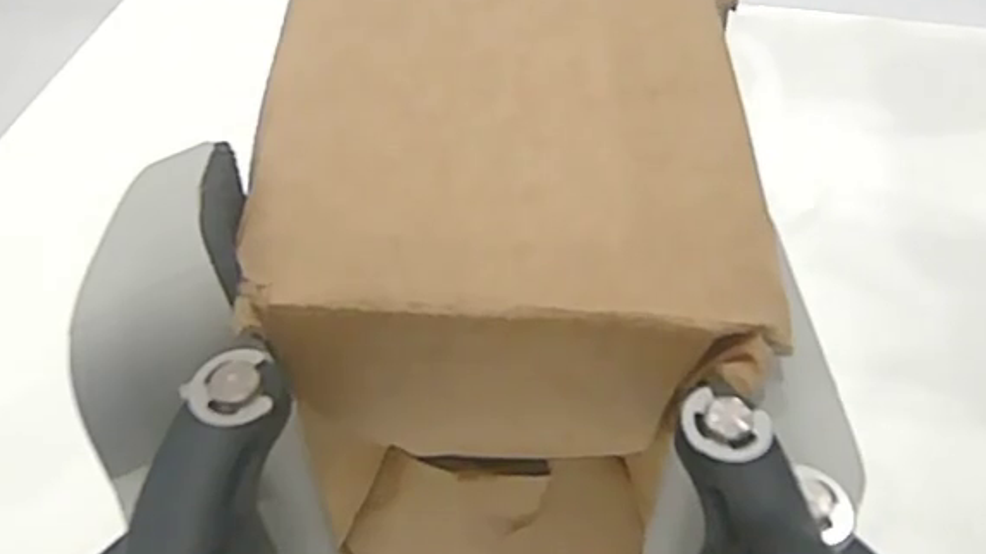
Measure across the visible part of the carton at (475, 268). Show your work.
Real span ≈ 6.4 cm
Opposite edges: (241, 268), (778, 268)
Span in pixels = 778 - 241 = 537 px
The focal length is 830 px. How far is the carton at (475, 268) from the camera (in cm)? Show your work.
Depth = focal length × real span / span in pixels = 830 × 6.4 / 537 = 9.9 cm
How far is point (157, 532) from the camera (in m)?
0.07
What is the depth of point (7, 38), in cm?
163.1
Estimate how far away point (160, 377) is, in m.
0.10
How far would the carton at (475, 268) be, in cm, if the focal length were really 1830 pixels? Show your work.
Depth = focal length × real span / span in pixels = 1830 × 6.4 / 537 = 21.8 cm
